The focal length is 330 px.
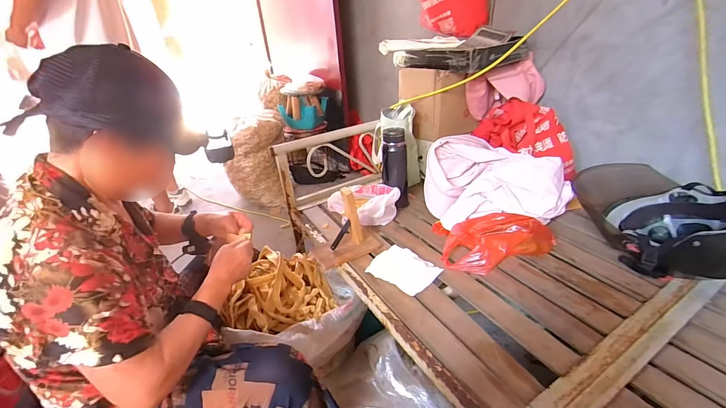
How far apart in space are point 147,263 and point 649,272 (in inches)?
40.04

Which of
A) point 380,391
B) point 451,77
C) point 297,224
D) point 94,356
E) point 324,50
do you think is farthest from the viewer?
point 324,50

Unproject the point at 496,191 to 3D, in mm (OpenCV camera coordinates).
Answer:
(346, -33, 857)

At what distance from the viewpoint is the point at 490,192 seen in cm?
86.8

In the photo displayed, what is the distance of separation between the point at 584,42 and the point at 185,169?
226.2cm

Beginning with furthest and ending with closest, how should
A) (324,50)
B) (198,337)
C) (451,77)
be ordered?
(324,50) → (451,77) → (198,337)

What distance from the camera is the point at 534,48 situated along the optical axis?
109.2cm

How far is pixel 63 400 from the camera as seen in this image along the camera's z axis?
54.0cm

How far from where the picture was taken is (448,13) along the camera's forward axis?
3.805ft

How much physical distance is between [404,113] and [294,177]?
3.676 ft

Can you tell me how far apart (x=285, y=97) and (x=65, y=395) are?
6.129ft

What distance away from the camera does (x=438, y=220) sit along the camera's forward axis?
3.236 ft

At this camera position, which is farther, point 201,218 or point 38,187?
point 201,218

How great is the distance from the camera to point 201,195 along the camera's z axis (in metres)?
1.96

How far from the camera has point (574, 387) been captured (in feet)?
1.86

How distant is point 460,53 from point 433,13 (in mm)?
356

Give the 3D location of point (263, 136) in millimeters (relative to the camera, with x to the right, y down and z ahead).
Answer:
(-525, -356, 1757)

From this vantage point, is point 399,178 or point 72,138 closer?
point 72,138

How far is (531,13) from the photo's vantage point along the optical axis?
42.24 inches

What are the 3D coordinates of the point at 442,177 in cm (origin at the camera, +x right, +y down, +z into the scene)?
(22.2, -7.4, 93.0)

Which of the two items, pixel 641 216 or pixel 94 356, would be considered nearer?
pixel 94 356

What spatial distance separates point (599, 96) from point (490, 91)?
31.2 cm

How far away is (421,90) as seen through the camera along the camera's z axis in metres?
1.09
